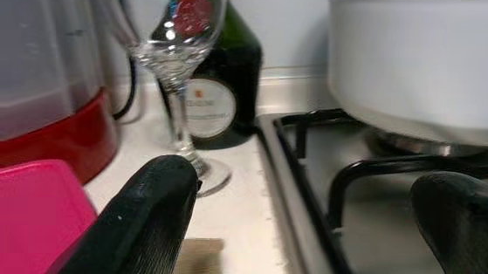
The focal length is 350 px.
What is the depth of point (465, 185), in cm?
8.2
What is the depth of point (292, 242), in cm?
18.9
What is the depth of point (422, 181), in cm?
9.6
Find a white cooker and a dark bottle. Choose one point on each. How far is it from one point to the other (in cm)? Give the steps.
White cooker: pixel (445, 32), depth: about 17.7 cm
Dark bottle: pixel (223, 83), depth: about 28.8 cm
Difference across the image: about 12.9 cm
Depth difference = 28.8 - 17.7 = 11.1 cm
Total distance = sqrt(difference across the image^2 + depth difference^2) = sqrt(12.9^2 + 11.1^2) = 17.0 cm
